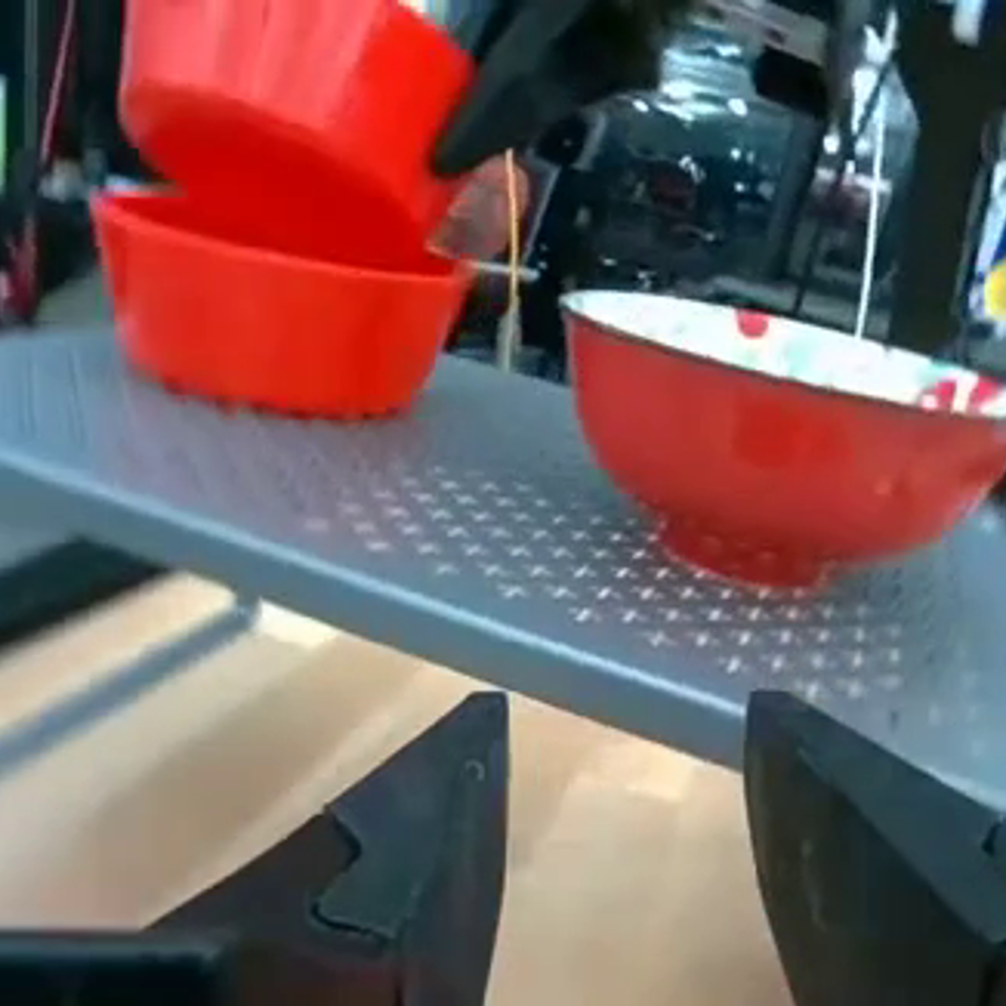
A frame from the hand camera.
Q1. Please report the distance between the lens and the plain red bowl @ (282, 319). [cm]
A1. 30.4cm.

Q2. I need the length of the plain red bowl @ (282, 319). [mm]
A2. 106mm.

